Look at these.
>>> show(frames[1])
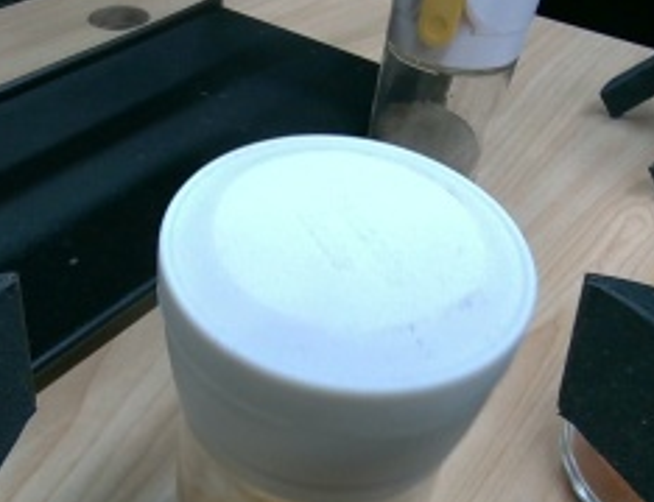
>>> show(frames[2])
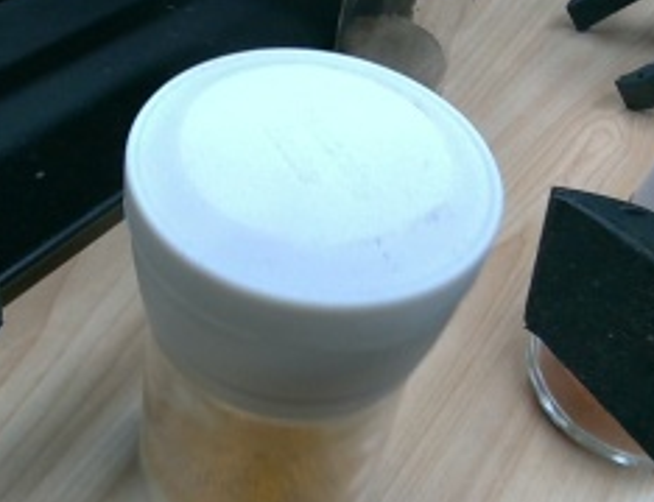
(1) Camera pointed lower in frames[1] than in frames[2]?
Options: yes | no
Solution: no
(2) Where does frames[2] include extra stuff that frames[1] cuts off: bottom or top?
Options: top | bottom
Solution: bottom
